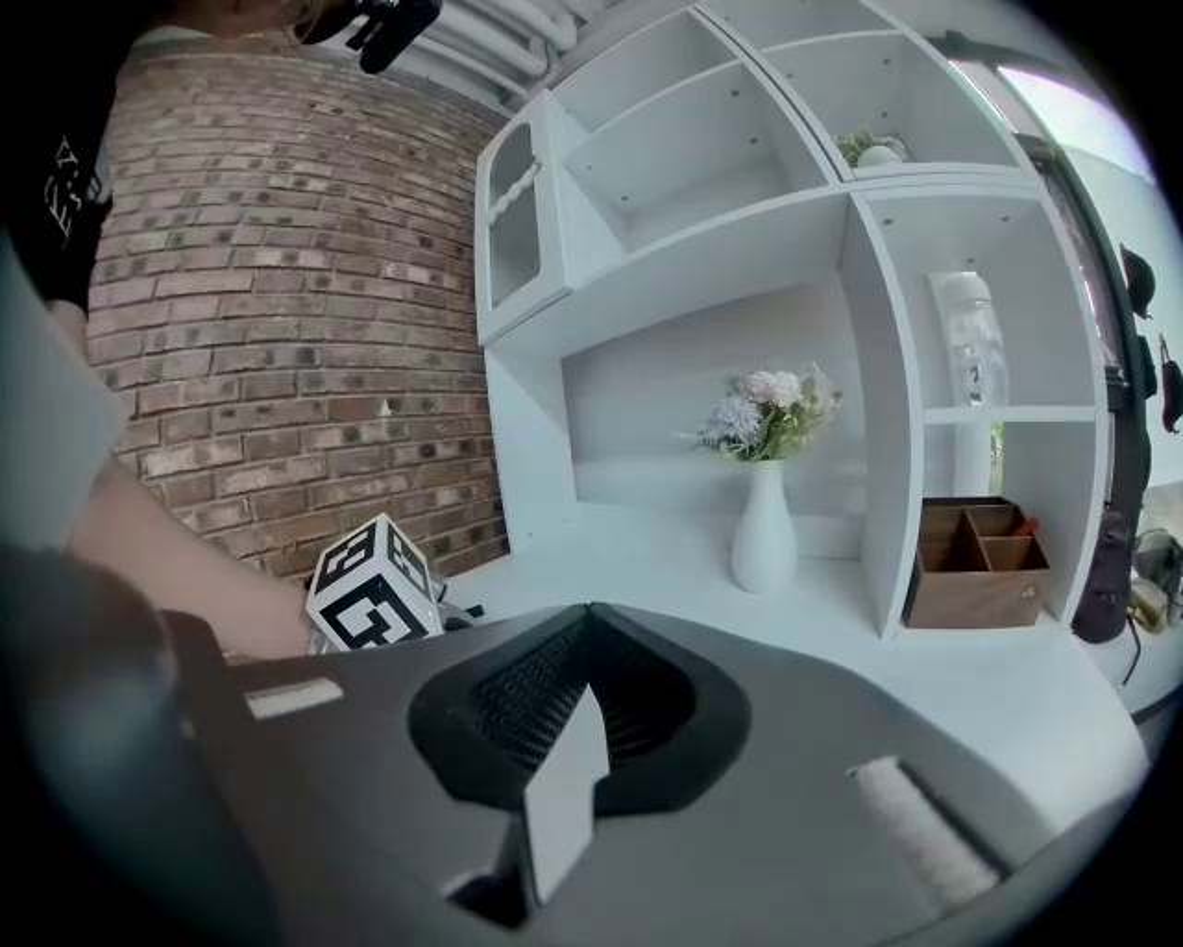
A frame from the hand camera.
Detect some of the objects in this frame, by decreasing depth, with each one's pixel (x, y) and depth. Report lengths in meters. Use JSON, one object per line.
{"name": "white flower vase", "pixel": [764, 546], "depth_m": 0.355}
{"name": "small potted plant", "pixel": [762, 420], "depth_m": 0.319}
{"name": "black white marker cube", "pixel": [372, 587], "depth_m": 0.131}

